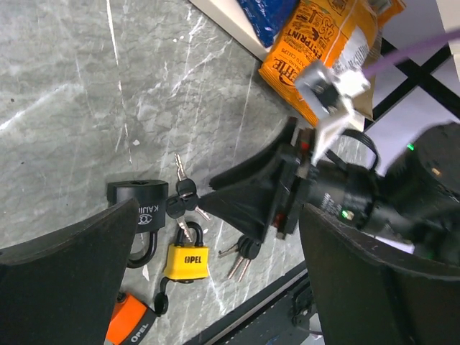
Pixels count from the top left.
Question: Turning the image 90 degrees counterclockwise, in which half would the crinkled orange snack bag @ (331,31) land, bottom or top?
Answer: Top.

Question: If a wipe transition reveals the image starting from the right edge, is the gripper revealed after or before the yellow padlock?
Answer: Before.

